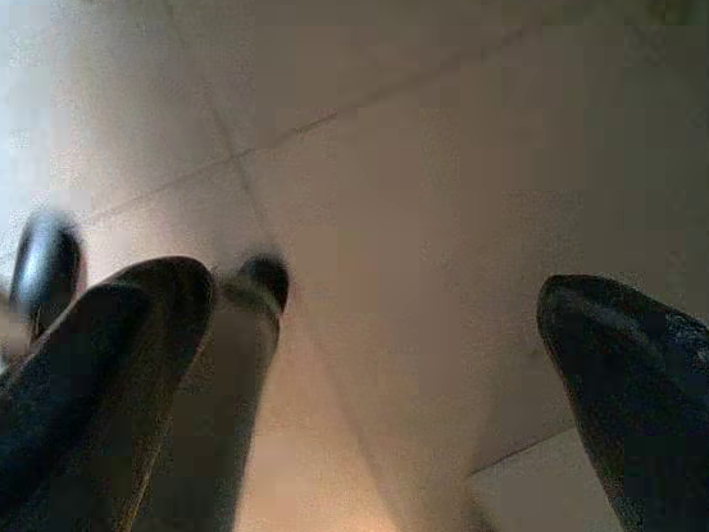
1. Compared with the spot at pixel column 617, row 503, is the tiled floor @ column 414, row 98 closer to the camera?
no
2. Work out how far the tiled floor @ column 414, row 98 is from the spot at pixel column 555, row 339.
55.7 centimeters
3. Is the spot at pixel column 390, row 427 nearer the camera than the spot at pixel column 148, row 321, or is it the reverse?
the spot at pixel column 148, row 321
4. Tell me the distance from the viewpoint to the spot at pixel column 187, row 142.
59.3 centimeters
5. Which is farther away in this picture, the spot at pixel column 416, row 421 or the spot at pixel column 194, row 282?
the spot at pixel column 416, row 421
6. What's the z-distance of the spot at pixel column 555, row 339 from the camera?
9.5 centimeters
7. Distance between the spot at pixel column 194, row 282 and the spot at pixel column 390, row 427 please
57.7 centimeters
